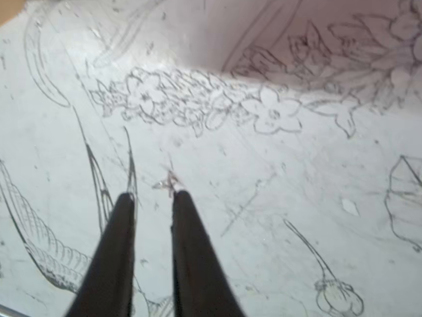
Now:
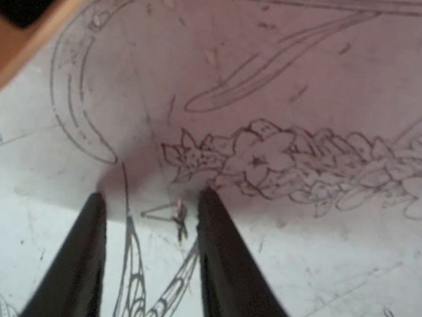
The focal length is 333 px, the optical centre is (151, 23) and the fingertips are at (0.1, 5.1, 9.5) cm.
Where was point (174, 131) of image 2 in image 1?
[93, 81]
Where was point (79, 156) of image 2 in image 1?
[50, 104]
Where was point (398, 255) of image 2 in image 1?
[270, 167]
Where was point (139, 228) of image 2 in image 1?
[95, 153]
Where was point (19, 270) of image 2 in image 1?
[39, 189]
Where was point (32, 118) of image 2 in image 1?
[23, 82]
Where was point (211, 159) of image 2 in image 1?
[118, 98]
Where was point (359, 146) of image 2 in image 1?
[201, 79]
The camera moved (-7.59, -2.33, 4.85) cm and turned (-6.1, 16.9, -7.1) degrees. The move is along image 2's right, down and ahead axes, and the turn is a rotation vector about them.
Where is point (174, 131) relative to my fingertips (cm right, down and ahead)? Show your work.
Same point in image 1: (93, 81)
Lens distortion: small
With the camera's turn undone = (93, 81) rotated by (6.1, -16.9, 7.1) degrees = (-21, 34)
Parallax in x = -21 − 174 = -195 px
Pixels from centre = -21 − 151 = -172 px
Depth = (focal length × move right − pixels from centre × move ahead) ÷ parallax = (333 × (-7.59) − (-172) × 4.85) ÷ (-195) = (-2527.47 − (-834.2)) ÷ (-195) = -1693.27 ÷ (-195) = 8.7 cm
Right of the camera ≈ 0.6 cm
Down from the camera ≈ 2.6 cm
Offset = (right, down, depth) − fingertips = (0.6, 2.6, 8.7) − (0.1, 5.1, 9.5) = (0.5, -2.5, -0.8) cm
If I closed now, would that point be between the fingertips? no
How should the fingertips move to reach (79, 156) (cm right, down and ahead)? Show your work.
Same point in image 1: (50, 104)
Lens distortion: small
With the camera's turn undone = (50, 104) rotated by (6.1, -16.9, 7.1) degrees = (-77, 55)
Parallax in x = -77 − 79 = -156 px
Pixels from centre = -77 − 151 = -228 px
Depth = (focal length × move right − pixels from centre × move ahead) ÷ parallax = (333 × (-7.59) − (-228) × 4.85) ÷ (-156) = (-2527.47 − (-1105.8)) ÷ (-156) = -1421.67 ÷ (-156) = 9.1 cm
Right of the camera ≈ -2.0 cm
Down from the camera ≈ 3.4 cm
Offset = (right, down, depth) − fingertips = (-2.0, 3.4, 9.1) − (0.1, 5.1, 9.5) = (-2.1, -1.7, -0.4) cm
If I closed now, would that point be between the fingertips? maybe
